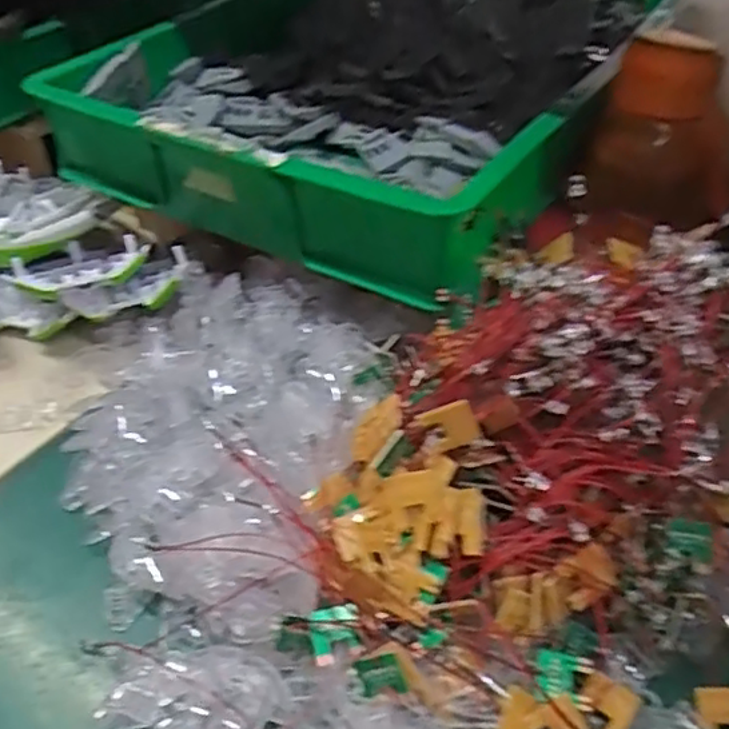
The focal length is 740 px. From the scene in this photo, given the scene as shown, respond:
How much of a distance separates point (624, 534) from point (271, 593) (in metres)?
0.183

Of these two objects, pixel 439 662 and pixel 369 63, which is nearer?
pixel 439 662

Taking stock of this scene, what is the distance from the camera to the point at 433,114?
0.554 m

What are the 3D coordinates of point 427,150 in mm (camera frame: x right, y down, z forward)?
(46, -155, 537)

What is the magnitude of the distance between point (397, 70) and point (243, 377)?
0.301 metres

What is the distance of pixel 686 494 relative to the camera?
1.251 feet

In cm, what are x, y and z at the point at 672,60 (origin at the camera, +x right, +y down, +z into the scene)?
(17.3, -17.0, 41.3)

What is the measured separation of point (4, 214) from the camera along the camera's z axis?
0.642 meters

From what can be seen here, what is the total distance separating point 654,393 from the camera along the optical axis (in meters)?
0.383

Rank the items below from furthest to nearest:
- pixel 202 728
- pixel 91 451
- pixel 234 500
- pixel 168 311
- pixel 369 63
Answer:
pixel 369 63 → pixel 168 311 → pixel 91 451 → pixel 234 500 → pixel 202 728

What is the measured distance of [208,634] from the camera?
388 millimetres

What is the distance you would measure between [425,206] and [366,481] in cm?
15.2

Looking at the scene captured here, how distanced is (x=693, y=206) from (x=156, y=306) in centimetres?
39.1

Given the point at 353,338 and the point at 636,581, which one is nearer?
the point at 636,581

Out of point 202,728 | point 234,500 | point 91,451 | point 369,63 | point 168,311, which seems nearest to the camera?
point 202,728

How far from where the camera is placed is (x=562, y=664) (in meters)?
0.366

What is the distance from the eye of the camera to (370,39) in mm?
641

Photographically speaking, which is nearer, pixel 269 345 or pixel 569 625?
pixel 569 625

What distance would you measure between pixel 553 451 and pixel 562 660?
10.2 cm

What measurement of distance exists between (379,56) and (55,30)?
33.5 centimetres

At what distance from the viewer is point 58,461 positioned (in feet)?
1.591

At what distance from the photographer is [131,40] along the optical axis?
0.606 meters

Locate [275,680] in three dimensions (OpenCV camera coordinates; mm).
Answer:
(-43, 153, 362)
